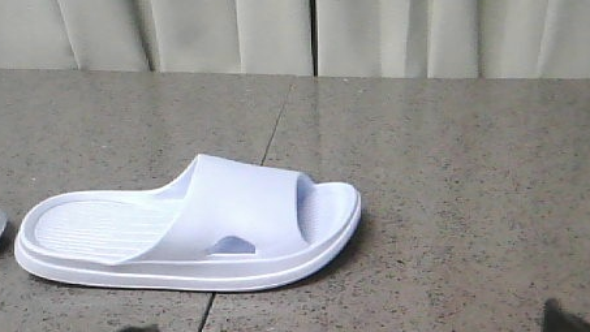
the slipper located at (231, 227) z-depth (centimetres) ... 42.0
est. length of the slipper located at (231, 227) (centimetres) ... 22.9
